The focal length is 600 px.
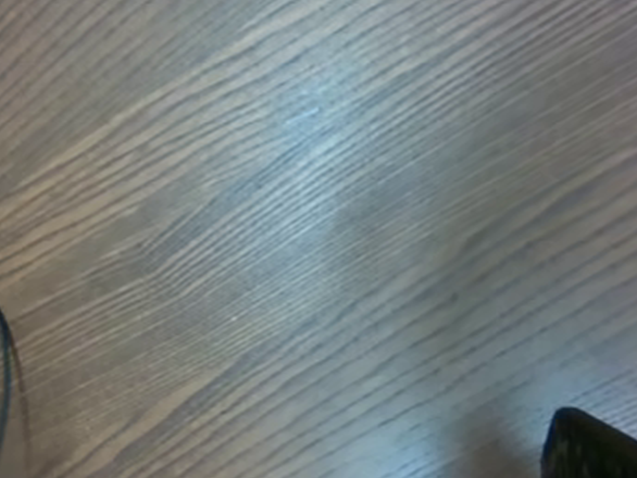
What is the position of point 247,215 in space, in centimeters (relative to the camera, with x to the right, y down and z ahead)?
(-4.3, -1.4, 35.2)

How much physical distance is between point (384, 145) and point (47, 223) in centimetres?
21.5

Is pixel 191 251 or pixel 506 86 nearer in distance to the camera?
pixel 506 86

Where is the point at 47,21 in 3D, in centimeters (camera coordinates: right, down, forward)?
(-16.7, -13.4, 34.8)

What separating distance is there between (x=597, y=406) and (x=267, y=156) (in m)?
0.226

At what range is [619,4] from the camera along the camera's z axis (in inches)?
12.41

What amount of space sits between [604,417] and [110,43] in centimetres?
35.1

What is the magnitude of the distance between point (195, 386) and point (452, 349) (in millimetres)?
155

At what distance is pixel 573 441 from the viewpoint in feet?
0.307

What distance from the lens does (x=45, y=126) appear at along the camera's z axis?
1.174 feet

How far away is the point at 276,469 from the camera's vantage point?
37.2 centimetres

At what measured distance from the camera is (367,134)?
33.8 centimetres

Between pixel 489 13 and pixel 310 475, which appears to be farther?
pixel 310 475

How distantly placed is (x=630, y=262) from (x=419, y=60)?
6.03 inches

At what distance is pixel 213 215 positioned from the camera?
0.354 m

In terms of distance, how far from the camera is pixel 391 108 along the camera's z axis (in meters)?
0.334

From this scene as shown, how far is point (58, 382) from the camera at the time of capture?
38.1cm

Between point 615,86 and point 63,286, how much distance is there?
1.103 ft

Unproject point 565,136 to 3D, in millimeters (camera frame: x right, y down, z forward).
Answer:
(128, -54, 327)

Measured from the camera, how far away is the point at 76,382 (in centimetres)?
38.0

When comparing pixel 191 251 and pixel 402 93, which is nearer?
pixel 402 93
